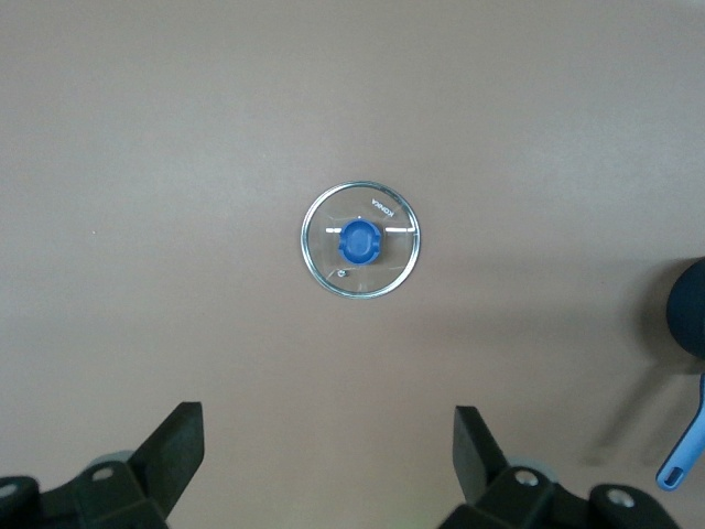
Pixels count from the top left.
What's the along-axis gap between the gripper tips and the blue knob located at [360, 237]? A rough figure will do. 41 cm.
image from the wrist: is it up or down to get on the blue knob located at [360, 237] Up.
